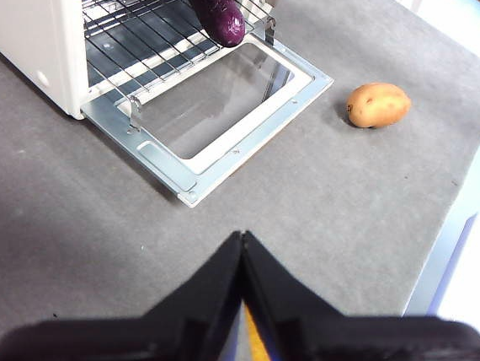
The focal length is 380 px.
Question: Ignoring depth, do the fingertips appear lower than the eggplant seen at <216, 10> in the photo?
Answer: yes

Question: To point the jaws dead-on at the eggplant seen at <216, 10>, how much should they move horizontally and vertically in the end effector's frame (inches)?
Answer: 1.1in left / 3.3in up

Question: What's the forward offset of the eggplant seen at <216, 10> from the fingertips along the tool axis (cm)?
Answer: 35.0cm

